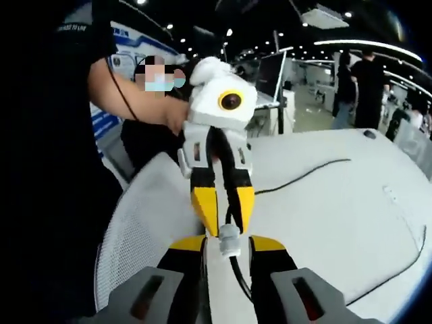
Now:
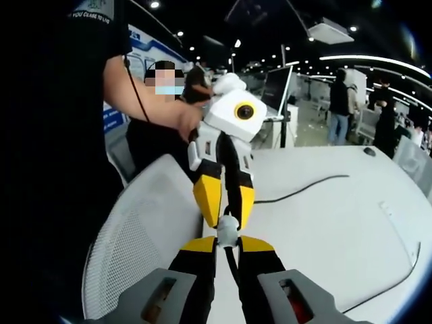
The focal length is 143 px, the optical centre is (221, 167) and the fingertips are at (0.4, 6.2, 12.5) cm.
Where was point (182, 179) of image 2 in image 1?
[179, 175]
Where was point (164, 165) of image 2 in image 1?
[159, 163]
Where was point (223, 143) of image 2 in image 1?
[215, 138]
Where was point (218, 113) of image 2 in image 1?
[201, 108]
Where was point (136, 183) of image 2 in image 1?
[133, 185]
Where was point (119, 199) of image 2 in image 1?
[119, 203]
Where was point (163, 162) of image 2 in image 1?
[158, 161]
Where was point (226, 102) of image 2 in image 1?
[208, 93]
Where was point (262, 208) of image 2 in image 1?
[263, 198]
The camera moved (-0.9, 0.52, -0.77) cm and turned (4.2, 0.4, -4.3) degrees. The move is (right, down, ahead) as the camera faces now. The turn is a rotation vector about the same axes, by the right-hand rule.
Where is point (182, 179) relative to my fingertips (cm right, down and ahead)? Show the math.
In image 1: (179, 175)
Lens distortion: small
Without the rotation = (179, 175) rotated by (-4.2, -0.4, 4.3) degrees = (177, 182)
Shift in x = 177 - 182 = -5 px, too small to triangulate
Depth by eye ~ 36.0 cm
Right of the camera ~ -10.1 cm
Down from the camera ~ 3.1 cm
Offset = (right, down, depth) - fingertips = (-10.1, 3.1, 36.0) - (0.4, 6.2, 12.5) = (-10.5, -3.1, 23.5) cm
Between the fingers? no
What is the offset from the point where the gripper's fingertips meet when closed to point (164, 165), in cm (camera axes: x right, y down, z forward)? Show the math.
In image 1: (159, 163)
Lens distortion: small
Without the rotation = (159, 163) rotated by (-4.2, -0.4, 4.3) degrees = (158, 169)
Shift in x = 158 - 164 = -6 px, too small to triangulate
Depth by eye ~ 31.9 cm
Right of the camera ~ -13.5 cm
Down from the camera ~ -0.7 cm
Offset = (right, down, depth) - fingertips = (-13.5, -0.7, 31.9) - (0.4, 6.2, 12.5) = (-13.9, -6.9, 19.4) cm
Between the fingers? no
